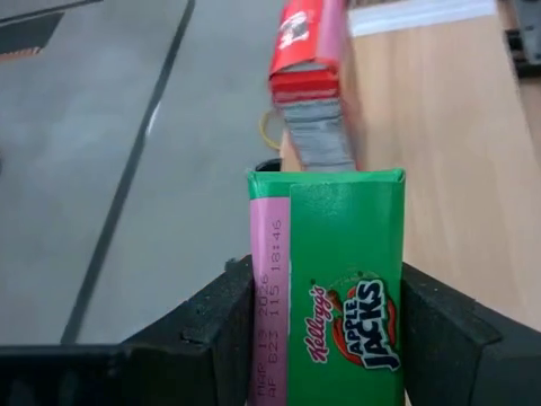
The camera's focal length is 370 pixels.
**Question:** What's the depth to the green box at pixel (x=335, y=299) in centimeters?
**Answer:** Approx. 8.5 centimetres.

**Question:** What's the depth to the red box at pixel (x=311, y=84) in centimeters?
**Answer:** Approx. 19.6 centimetres.

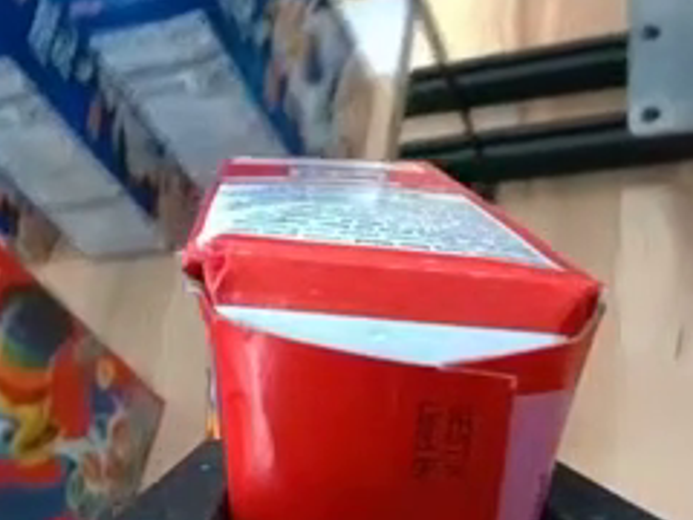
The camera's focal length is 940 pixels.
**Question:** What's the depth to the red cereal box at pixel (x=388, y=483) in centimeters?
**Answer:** Approx. 8.0 centimetres.

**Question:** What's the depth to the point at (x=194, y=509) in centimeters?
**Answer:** Approx. 8.2 centimetres.

